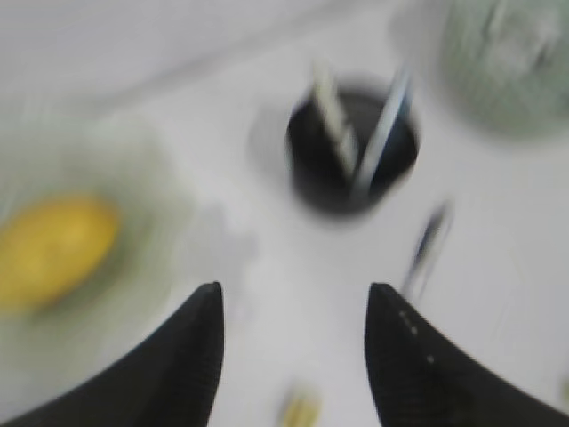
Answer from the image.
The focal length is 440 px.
how far sideways is the pen holder @ column 321, row 182 from the tool tip Answer: Right: 2.0cm.
How far ahead of the fingertips, along the approach axis, is the pen holder @ column 321, row 182? Answer: 16.0cm.
